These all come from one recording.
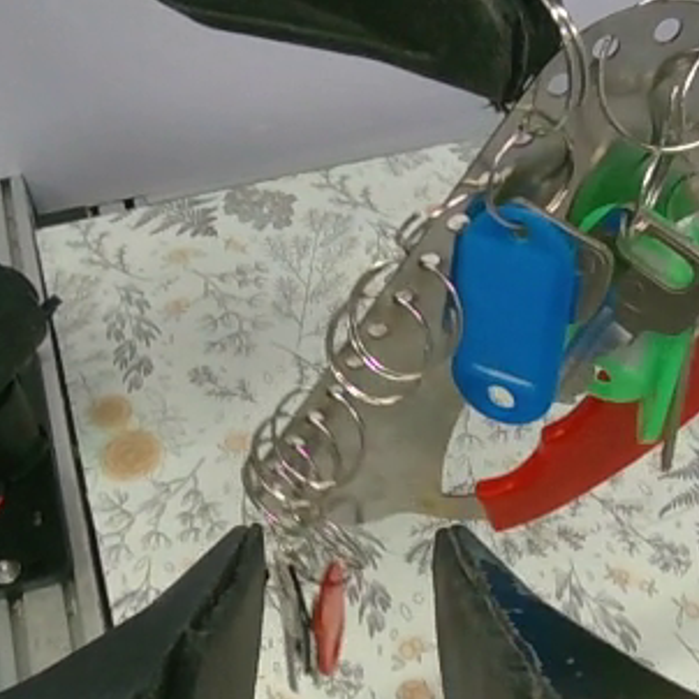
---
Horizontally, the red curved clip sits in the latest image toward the right.
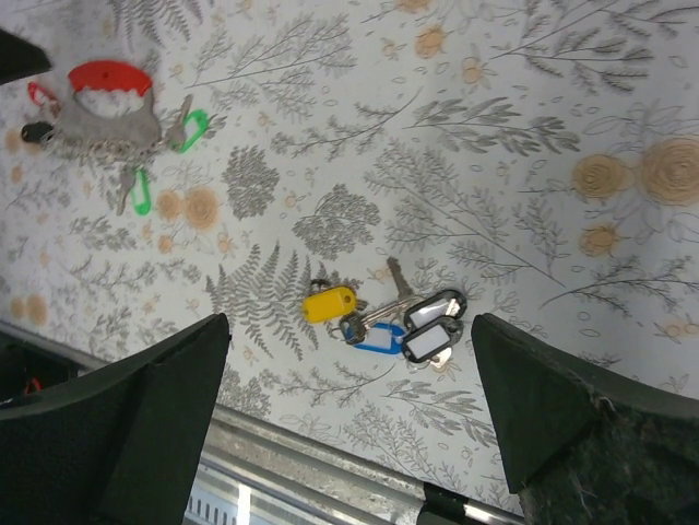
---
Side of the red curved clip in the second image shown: left.
